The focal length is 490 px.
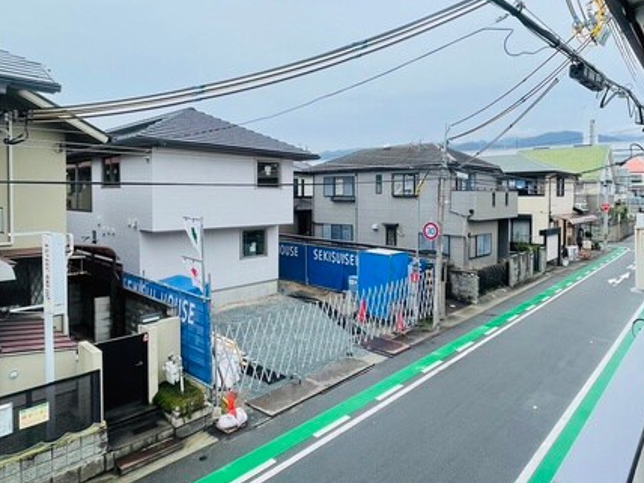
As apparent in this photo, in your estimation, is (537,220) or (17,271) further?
(537,220)

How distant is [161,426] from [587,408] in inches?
267

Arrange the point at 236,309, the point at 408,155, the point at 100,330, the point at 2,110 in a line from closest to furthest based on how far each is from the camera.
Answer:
the point at 2,110, the point at 100,330, the point at 236,309, the point at 408,155

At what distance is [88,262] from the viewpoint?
1252cm

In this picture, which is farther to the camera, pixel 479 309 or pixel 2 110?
pixel 479 309

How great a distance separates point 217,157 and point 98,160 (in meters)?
3.68

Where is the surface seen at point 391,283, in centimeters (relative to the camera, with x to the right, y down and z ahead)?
(194, 111, 1336)

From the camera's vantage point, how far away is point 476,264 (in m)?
17.4

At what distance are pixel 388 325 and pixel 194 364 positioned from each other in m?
5.71

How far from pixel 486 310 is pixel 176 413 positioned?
9.93 metres

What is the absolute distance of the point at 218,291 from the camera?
48.0 feet

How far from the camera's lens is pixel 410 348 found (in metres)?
11.4

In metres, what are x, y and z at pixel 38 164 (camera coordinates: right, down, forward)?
(-4.84, -1.34, 8.55)

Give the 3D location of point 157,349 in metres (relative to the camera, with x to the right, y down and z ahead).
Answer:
(-2.64, 1.72, 8.19)

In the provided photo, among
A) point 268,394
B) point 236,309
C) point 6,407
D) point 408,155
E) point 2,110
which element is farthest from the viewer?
point 408,155

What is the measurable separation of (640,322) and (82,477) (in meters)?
10.6

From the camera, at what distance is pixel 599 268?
21.2 m

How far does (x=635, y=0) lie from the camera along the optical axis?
7.24ft

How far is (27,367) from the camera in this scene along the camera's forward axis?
24.9 feet

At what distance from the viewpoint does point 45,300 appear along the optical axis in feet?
23.2

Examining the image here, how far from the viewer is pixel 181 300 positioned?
9304 mm

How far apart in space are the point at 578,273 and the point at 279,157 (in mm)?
13757

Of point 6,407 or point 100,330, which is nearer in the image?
point 6,407
